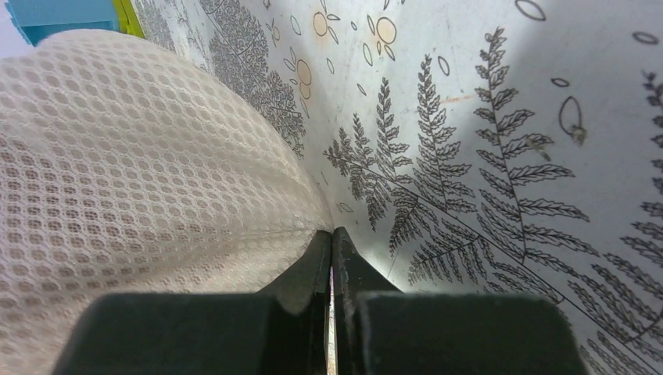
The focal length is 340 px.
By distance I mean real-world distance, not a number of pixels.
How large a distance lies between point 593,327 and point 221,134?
0.469 ft

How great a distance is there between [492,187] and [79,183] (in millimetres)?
143

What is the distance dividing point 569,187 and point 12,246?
0.167 meters

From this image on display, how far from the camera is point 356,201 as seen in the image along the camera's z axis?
143 mm

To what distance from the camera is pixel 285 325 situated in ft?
0.131

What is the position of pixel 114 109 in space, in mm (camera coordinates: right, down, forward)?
(-87, -32, 132)

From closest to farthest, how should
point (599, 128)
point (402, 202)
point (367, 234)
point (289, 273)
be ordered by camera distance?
point (599, 128) < point (289, 273) < point (402, 202) < point (367, 234)

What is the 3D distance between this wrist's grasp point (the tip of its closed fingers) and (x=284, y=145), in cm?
4.8

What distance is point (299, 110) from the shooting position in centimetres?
15.6

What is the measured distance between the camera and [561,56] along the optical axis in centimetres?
6.3

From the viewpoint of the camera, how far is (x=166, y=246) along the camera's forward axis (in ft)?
0.445

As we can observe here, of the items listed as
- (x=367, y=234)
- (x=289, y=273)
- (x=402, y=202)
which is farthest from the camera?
(x=367, y=234)

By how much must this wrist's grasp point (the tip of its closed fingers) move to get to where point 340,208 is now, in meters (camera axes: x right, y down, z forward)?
(0.003, -0.010, 0.008)

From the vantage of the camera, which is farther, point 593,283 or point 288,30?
point 288,30

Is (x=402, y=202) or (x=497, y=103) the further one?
(x=402, y=202)

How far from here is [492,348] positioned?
0.030 m

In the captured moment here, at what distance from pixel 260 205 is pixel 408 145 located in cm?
7.6

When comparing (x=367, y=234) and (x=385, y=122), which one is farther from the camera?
(x=367, y=234)

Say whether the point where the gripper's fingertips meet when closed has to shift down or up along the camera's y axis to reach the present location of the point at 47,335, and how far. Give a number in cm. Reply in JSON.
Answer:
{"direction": "down", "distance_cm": 3.3}

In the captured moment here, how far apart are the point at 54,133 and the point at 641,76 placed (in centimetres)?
16.9

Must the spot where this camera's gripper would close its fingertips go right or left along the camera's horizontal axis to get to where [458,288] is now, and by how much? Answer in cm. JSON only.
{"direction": "right", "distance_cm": 4.1}

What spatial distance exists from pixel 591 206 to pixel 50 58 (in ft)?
0.587

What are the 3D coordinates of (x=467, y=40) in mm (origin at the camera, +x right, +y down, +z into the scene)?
(30, -35, 77)

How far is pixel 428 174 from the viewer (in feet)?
0.336

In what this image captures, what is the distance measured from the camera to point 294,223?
0.157 metres

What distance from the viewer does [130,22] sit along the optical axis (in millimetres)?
425

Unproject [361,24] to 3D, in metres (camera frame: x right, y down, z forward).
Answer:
(0.008, -0.051, 0.103)
